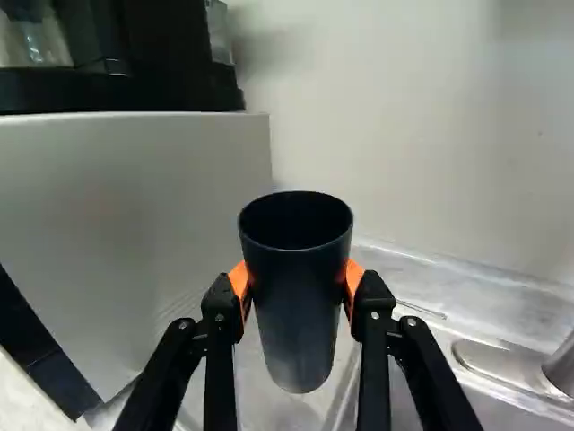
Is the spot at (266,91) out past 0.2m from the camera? Yep.
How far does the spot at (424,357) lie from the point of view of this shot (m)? 0.100m.
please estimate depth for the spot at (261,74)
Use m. 0.417m.
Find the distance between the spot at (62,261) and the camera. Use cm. 17.9cm.
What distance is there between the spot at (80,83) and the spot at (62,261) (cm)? 15.7cm.
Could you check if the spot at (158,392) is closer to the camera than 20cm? Yep.
